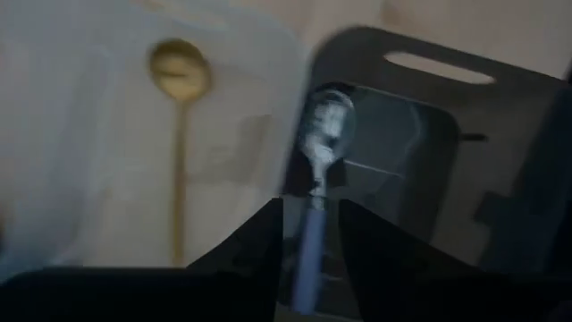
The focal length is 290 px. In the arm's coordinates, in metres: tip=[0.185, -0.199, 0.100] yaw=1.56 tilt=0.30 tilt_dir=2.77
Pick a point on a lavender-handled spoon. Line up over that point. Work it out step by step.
Lavender-handled spoon: pixel (319, 156)
Spot straight below the gripper: (285, 178)
Offset right in the image ≈ 0.022 m
Offset up in the image ≈ 0.017 m
Image right, in the arm's axes = (cos(yaw), sin(yaw)) = (cos(1.56), sin(1.56)) = (0.011, 1.000)
Image up, in the arm's axes = (-sin(yaw), cos(yaw)) = (-1.000, 0.011)
Move = offset right × image right + offset up × image up = 0.022 × (0.011, 1.000) + 0.017 × (-1.000, 0.011) = (-0.017, 0.022) m
New position = tip + move = (0.185, -0.199) + (-0.017, 0.022) = (0.168, -0.177) m
Length of the move = √((-0.017)² + 0.022²) = 0.028 m
Lined up already (within 0.02 m)? 0.028 ≥ 0.02, so no
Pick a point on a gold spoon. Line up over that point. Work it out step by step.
Gold spoon: pixel (179, 106)
Spot straight below the gripper: (285, 178)
Offset right in the image ≈ -0.079 m
Offset up in the image ≈ 0.055 m
Image right, in the arm's axes = (cos(yaw), sin(yaw)) = (cos(1.56), sin(1.56)) = (0.011, 1.000)
Image up, in the arm's axes = (-sin(yaw), cos(yaw)) = (-1.000, 0.011)
Move = offset right × image right + offset up × image up = -0.079 × (0.011, 1.000) + 0.055 × (-1.000, 0.011) = (-0.056, -0.078) m
New position = tip + move = (0.185, -0.199) + (-0.056, -0.078) = (0.129, -0.277) m
Length of the move = √((-0.056)² + (-0.078)²) = 0.096 m
Lined up already (within 0.02 m)? 0.096 ≥ 0.02, so no
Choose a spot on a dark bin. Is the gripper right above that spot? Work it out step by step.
Dark bin: pixel (429, 134)
Spot straight below the gripper: (285, 178)
Offset right in the image ≈ 0.116 m
Offset up in the image ≈ 0.033 m
Image right, in the arm's axes = (cos(yaw), sin(yaw)) = (cos(1.56), sin(1.56)) = (0.011, 1.000)
Image up, in the arm's axes = (-sin(yaw), cos(yaw)) = (-1.000, 0.011)
Move = offset right × image right + offset up × image up = 0.116 × (0.011, 1.000) + 0.033 × (-1.000, 0.011) = (-0.032, 0.116) m
New position = tip + move = (0.185, -0.199) + (-0.032, 0.116) = (0.153, -0.083) m
Length of the move = √((-0.032)² + 0.116²) = 0.120 m
Lined up (within 0.02 m)? 0.120 ≥ 0.02, so no
